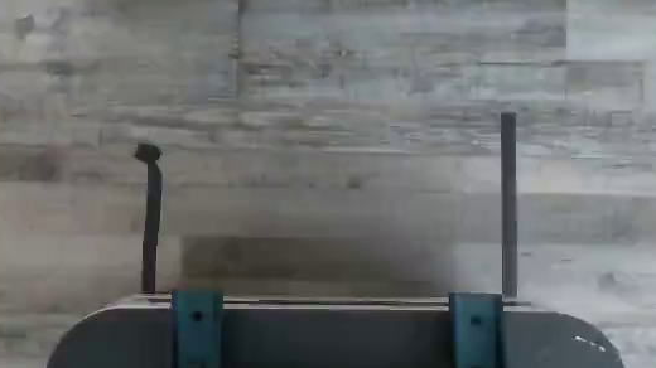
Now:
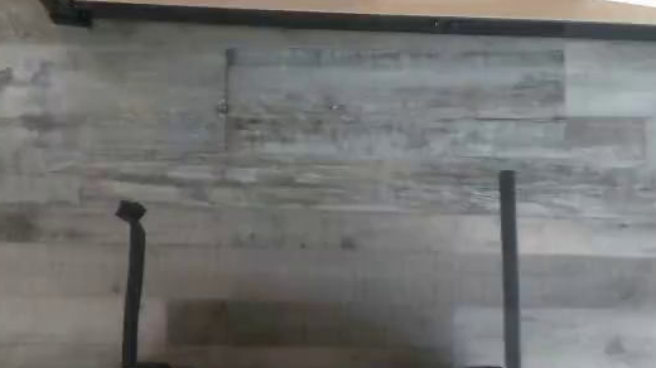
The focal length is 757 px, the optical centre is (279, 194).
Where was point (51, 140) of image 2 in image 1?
[71, 85]
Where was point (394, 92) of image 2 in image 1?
[400, 38]
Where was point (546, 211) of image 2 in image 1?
[546, 151]
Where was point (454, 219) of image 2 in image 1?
[457, 160]
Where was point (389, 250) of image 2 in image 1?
[394, 189]
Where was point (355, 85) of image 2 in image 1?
[362, 30]
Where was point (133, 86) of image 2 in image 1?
[149, 32]
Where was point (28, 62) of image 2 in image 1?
[48, 10]
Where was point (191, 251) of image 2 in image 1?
[205, 190]
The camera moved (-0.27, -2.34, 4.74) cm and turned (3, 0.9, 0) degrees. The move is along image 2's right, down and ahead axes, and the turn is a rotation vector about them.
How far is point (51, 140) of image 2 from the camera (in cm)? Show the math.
Same point in image 1: (71, 85)
Lens distortion: small
With the camera's turn undone = (71, 85) rotated by (-3, -0.9, 0) degrees = (59, 125)
Shift in y = 125 - 140 = -15 px
Pixels from centre = 125 - 194 = -69 px
Depth = (focal length · move down - pixels from centre · move ahead) / shift = (757 · (-2.34) - (-69) · 4.74) / (-15) = (-1771.38 - (-327.06)) / (-15) = -1444.32 / (-15) = 96.3 cm
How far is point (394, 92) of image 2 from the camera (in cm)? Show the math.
Same point in image 1: (400, 38)
Lens distortion: small
With the camera's turn undone = (400, 38) rotated by (-3, -0.9, 0) degrees = (387, 79)
Shift in y = 79 - 92 = -13 px
Pixels from centre = 79 - 194 = -115 px
Depth = (focal length · move down - pixels from centre · move ahead) / shift = (757 · (-2.34) - (-115) · 4.74) / (-13) = (-1771.38 - (-545.1)) / (-13) = -1226.28 / (-13) = 94.3 cm
